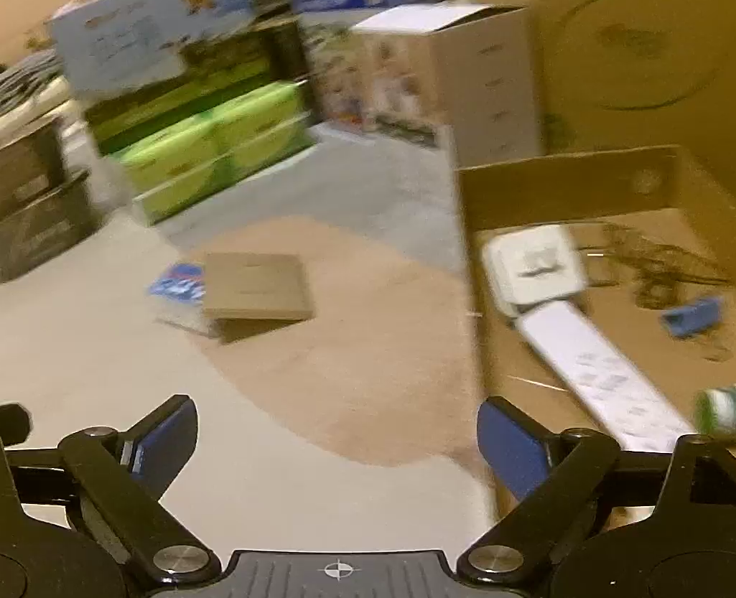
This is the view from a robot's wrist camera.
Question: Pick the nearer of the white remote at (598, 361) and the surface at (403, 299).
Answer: It looks like the white remote at (598, 361) is nearer.

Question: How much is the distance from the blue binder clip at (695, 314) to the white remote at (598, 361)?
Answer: My estimate is 88mm.

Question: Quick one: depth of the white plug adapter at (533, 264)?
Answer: It's about 356mm away.

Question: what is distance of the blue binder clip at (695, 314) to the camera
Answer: That's 319mm.

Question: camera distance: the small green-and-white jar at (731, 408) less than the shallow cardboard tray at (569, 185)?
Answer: Yes

